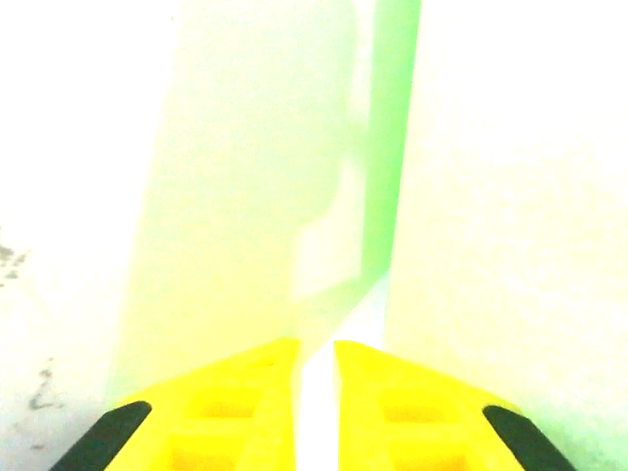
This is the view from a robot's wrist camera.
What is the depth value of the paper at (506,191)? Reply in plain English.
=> It's about 6.6 cm away.
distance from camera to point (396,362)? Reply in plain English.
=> Close to 7.8 cm.
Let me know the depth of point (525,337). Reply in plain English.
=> 6.3 cm or so.
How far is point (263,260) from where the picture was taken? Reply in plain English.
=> The camera is 7.6 cm from point (263,260).
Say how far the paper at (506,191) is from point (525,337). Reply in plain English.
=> It comes to 2.3 cm.
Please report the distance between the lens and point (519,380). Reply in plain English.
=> The camera is 6.3 cm from point (519,380).
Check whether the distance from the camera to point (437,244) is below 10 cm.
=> Yes
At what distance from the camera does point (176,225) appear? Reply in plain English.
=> Around 6.1 cm.
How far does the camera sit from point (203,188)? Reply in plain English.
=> 6.2 cm or so.
